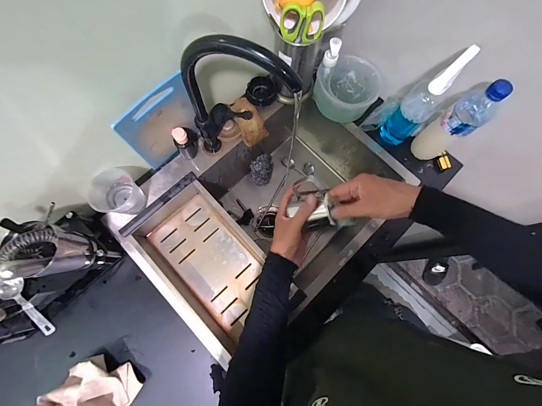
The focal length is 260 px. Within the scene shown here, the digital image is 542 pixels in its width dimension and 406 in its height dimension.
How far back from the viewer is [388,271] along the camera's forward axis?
1479mm

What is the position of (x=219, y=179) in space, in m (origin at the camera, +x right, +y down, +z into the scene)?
(-0.144, -0.065, 0.717)

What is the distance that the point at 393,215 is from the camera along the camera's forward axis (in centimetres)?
37.9

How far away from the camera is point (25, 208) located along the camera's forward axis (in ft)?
1.442

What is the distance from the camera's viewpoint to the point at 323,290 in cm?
57.1

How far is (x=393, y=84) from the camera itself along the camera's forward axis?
648mm

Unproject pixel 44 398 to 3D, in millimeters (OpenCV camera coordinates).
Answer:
(-401, 347, 451)

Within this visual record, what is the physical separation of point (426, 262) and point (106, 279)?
1.637 meters

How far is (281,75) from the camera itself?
331mm

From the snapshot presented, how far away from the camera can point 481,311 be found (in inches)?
60.63

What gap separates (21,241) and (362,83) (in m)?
0.750

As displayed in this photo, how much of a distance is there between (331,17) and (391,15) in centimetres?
20.0

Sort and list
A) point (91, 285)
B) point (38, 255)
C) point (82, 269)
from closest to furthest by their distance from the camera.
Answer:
point (38, 255) → point (82, 269) → point (91, 285)

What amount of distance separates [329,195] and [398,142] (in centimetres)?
32.7

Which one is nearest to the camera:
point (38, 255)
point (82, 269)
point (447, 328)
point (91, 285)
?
point (38, 255)

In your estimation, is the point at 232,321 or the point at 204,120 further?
the point at 232,321

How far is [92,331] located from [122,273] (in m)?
0.126

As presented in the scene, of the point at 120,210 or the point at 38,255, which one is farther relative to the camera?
the point at 120,210

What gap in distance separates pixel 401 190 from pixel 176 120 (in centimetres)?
42.9

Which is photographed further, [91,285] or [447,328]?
[447,328]

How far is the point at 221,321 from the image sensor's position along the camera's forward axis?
22.41 inches

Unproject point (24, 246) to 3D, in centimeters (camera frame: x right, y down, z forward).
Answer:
(-38.7, 6.8, 40.2)

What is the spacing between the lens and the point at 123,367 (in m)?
0.490
